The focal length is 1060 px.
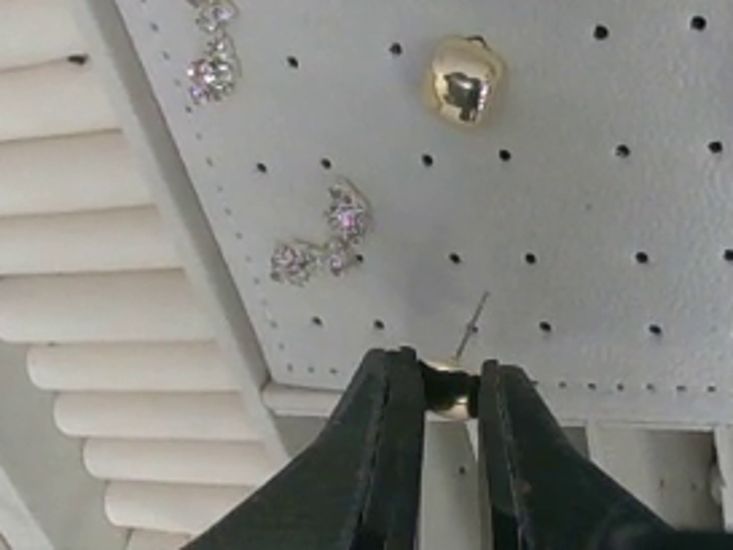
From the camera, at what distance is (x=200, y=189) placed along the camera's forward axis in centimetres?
16.9

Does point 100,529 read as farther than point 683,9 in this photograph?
Yes

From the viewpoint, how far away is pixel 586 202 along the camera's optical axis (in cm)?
13.9

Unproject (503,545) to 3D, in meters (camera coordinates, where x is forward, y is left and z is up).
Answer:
(0.079, -0.010, -0.020)

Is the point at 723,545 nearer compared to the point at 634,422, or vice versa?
the point at 723,545

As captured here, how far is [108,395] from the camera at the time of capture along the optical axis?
0.727 ft

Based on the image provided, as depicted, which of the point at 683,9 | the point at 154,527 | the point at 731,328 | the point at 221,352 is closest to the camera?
the point at 683,9

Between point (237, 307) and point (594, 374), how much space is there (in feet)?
0.203

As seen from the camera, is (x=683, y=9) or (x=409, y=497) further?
(x=683, y=9)

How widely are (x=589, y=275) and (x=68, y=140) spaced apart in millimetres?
93

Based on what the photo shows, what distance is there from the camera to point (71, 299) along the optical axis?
0.207 metres

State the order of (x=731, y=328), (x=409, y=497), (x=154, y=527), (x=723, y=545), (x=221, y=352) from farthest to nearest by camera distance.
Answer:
(x=154, y=527)
(x=221, y=352)
(x=731, y=328)
(x=409, y=497)
(x=723, y=545)

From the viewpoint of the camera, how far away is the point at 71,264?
201 millimetres

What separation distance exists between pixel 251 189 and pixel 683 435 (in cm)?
8.4

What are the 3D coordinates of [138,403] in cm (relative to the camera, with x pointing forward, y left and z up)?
(21.8, 4.5, -2.6)

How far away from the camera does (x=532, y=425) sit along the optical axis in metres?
0.109

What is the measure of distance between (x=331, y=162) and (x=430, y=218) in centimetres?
1.7

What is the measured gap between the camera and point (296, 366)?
182 millimetres

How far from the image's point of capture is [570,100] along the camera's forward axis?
0.431ft

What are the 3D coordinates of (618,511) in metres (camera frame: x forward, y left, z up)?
(0.086, -0.021, -0.019)

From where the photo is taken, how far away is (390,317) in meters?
0.166

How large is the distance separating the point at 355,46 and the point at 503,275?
0.127 ft

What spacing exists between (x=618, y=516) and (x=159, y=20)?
0.332 ft
